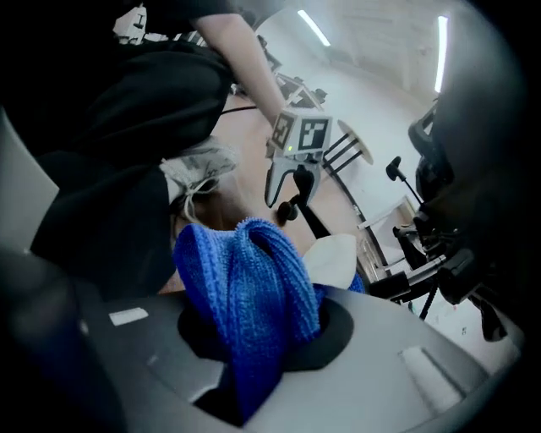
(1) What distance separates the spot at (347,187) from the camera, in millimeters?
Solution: The camera is 2304 mm from the spot at (347,187).
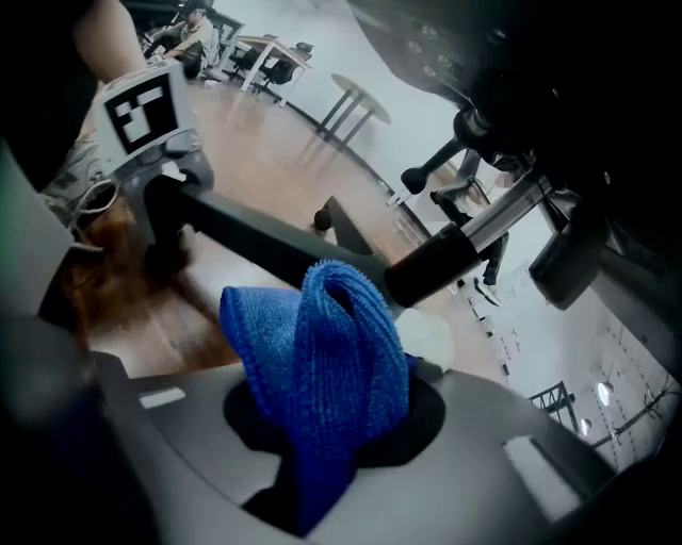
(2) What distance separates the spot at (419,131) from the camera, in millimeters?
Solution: The camera is 1715 mm from the spot at (419,131).
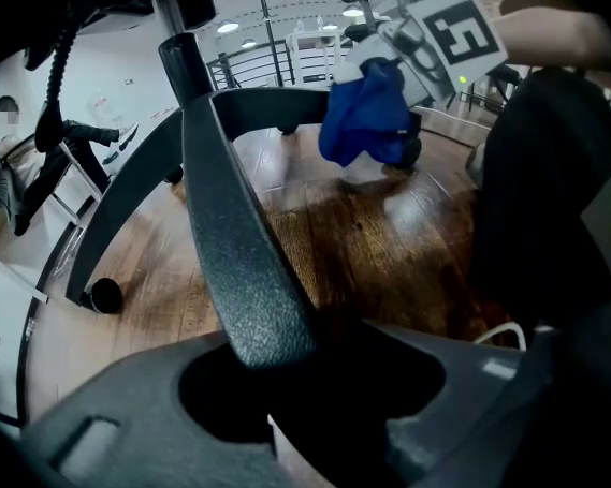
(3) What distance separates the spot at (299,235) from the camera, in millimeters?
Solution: The camera is 204 mm from the spot at (299,235).
